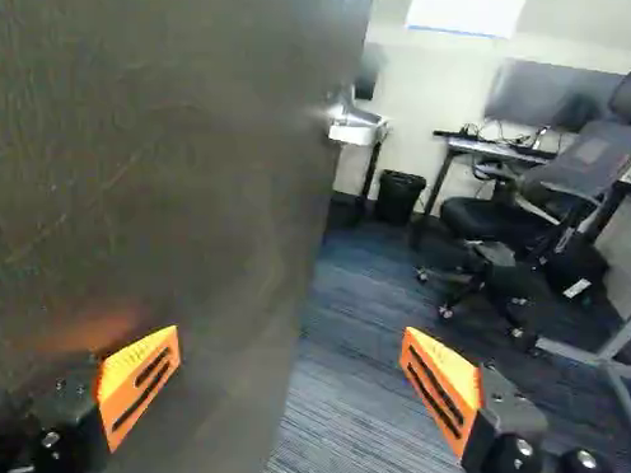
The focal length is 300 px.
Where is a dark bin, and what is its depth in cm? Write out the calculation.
Location: (401, 188)
Edge pixels: (394, 224), (404, 173)
Apparent size = √((404 - 394)² + (224 - 173)²) = 52 px
True size ≈ 43.0 cm
Depth = focal length × true size / apparent size = 300 × 43.0 / 52 = 248.1 cm
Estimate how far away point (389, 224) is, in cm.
265.0
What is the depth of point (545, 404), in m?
1.250
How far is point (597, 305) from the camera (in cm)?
190.3
